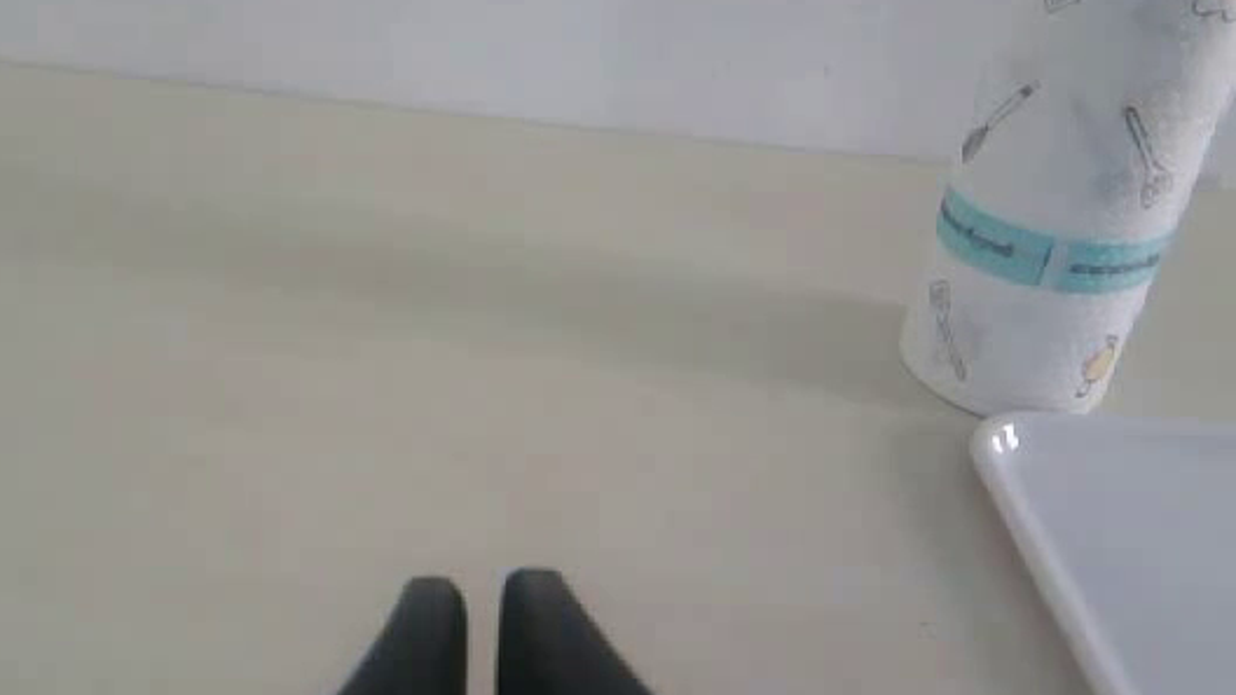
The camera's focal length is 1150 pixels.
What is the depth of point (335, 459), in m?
0.39
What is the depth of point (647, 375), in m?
0.44
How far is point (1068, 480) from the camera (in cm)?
39.9
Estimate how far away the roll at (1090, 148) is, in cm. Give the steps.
Real size ≈ 7.2 cm
Endpoints: (987, 114), (1194, 183)
Apparent size = √((1194 − 987)² + (183 − 114)²) = 218 px
Distance = focal length × real size / apparent size = 1150 × 7.2 / 218 = 38.0 cm
